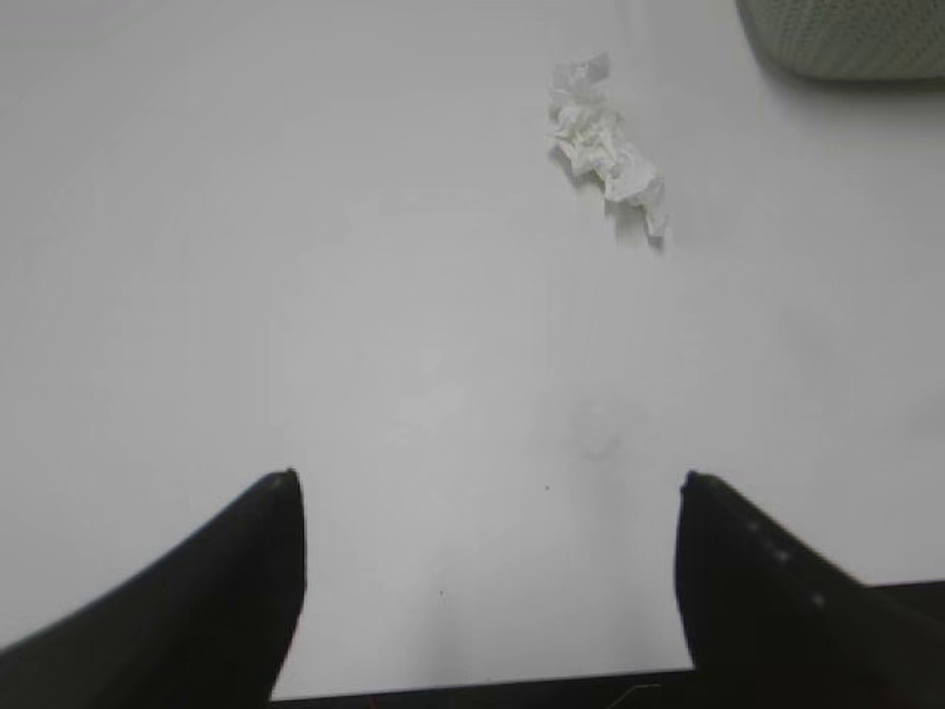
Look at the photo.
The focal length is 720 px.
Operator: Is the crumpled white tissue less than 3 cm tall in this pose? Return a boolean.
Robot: False
